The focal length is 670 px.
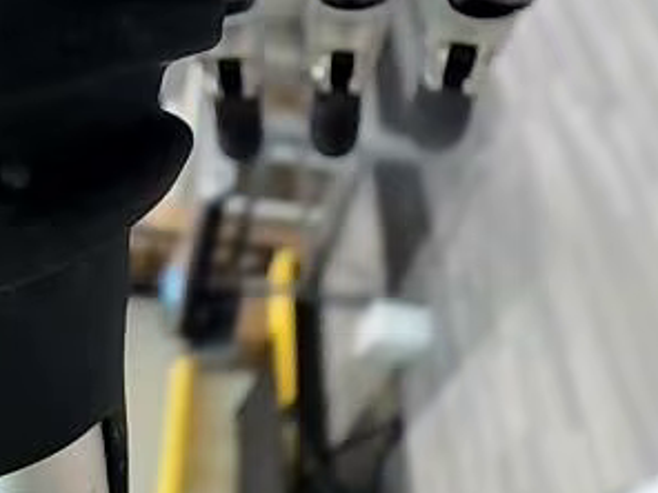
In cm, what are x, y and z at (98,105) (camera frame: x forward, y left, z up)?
(5.9, 2.1, 1.3)

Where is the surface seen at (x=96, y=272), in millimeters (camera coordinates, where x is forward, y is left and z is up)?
(67, 24, -3)

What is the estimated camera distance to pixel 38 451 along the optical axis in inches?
2.66

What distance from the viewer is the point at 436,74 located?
14.3 cm

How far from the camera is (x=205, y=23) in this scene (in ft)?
0.211

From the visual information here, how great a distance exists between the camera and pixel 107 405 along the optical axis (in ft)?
0.246

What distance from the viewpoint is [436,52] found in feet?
0.457

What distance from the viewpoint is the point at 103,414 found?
0.074m

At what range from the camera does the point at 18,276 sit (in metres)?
0.058

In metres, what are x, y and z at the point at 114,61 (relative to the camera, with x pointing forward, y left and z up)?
(0.056, 0.019, 0.016)

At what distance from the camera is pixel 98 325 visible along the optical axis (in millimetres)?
70

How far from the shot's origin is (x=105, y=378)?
7.3 centimetres
